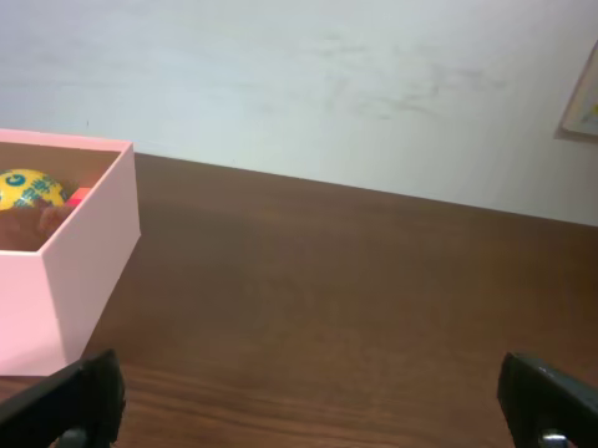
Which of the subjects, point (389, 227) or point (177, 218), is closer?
point (177, 218)

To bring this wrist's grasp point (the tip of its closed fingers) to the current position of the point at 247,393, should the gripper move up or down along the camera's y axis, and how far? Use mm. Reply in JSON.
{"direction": "down", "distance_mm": 84}

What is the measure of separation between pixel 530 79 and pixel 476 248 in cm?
24.4

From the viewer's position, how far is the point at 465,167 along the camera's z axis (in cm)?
59.9

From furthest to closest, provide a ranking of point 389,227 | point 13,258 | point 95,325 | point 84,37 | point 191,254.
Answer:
point 84,37
point 389,227
point 191,254
point 95,325
point 13,258

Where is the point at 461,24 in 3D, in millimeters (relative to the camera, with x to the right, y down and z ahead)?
(209, -257, 507)

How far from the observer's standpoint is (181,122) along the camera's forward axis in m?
0.605

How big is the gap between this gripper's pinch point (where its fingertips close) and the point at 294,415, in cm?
20.3

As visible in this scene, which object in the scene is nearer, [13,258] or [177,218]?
[13,258]

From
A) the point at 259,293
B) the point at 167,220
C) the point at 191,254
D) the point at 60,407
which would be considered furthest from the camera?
the point at 167,220

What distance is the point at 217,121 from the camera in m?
0.599

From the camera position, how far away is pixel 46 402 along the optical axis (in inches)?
2.76

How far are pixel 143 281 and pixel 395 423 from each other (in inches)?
9.55

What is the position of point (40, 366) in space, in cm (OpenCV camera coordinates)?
(-16.9, 9.3, 27.0)

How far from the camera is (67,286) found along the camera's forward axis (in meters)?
0.263

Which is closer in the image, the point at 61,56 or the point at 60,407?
the point at 60,407

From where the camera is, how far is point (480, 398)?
0.997ft

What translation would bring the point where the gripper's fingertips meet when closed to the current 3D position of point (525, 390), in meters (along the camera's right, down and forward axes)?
(0.044, 0.001, -0.012)

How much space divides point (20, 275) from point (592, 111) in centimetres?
66.6

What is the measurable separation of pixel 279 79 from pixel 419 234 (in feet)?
0.937

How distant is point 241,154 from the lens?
622 mm

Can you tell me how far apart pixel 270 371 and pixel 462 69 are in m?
0.462

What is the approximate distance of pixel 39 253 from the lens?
227 mm

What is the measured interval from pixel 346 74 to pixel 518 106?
24.5 centimetres

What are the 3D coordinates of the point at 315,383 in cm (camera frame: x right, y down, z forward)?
(1.3, 11.8, 29.8)

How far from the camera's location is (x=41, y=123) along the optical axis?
62.5 centimetres

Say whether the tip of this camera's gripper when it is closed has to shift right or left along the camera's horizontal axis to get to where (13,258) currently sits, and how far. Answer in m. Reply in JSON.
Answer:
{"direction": "left", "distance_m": 0.158}
